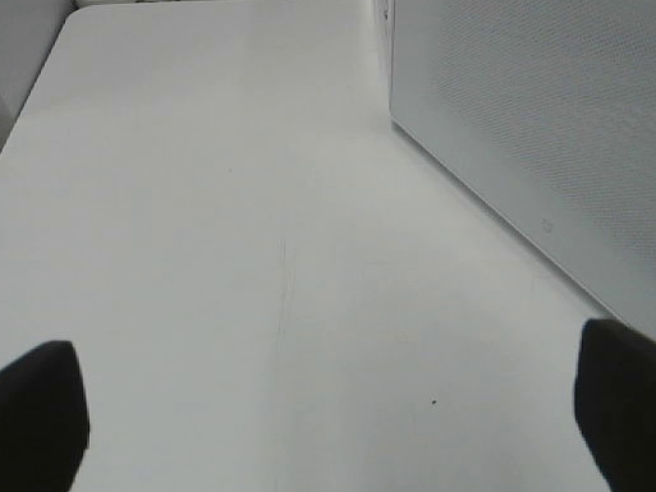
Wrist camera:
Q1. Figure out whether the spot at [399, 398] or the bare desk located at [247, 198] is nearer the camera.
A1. spot at [399, 398]

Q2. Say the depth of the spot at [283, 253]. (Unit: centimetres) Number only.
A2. 46.5

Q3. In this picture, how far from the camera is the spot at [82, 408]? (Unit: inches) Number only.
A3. 4.9

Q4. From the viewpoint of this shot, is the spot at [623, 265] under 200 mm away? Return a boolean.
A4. False

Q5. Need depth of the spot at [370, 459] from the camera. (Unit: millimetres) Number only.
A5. 364

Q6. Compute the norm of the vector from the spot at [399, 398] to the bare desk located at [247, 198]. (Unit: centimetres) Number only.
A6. 20.5

